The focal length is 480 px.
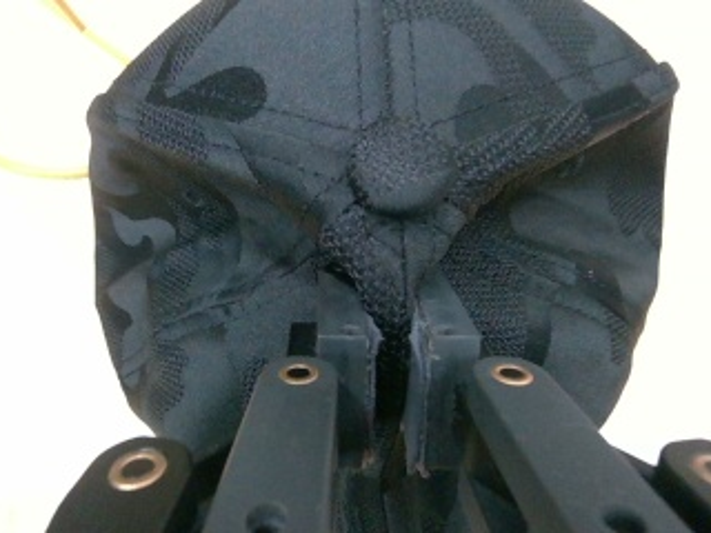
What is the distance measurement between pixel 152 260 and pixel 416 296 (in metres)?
0.07

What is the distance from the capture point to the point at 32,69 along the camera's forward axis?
23.6 cm

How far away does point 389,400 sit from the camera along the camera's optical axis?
91 mm

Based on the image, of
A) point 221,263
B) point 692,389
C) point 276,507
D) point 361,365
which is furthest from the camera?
point 692,389

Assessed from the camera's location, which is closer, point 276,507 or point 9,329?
point 276,507

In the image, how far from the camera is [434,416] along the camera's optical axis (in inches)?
3.10

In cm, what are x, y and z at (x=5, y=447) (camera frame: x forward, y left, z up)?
(20.1, 15.1, -7.8)

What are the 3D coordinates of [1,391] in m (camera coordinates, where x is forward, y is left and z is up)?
(0.205, 0.156, -0.055)

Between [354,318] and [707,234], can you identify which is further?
[707,234]

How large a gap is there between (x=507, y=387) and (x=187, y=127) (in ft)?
0.24

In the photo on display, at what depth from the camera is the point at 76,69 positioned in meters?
0.23

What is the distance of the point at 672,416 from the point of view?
0.607 ft

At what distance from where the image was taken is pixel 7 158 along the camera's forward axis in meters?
0.23

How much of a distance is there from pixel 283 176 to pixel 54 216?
0.18 meters

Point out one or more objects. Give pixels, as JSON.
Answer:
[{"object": "round covered button", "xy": [405, 167]}]

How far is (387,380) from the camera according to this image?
0.09 m

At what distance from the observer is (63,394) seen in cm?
20.3

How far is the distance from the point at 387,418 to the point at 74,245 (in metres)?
0.19
